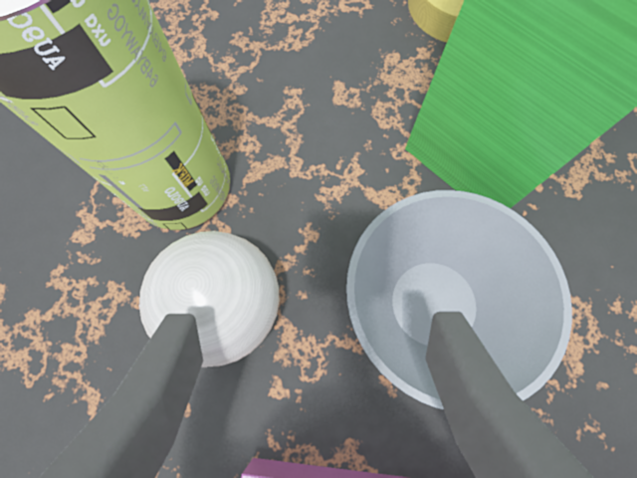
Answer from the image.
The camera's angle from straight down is 18 degrees.
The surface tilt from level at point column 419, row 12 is 90 degrees.
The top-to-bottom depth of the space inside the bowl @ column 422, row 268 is 1.3 inches.
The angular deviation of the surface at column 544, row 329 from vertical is 31 degrees.
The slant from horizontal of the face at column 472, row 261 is 54 degrees.
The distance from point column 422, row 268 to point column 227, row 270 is 3.9 inches.
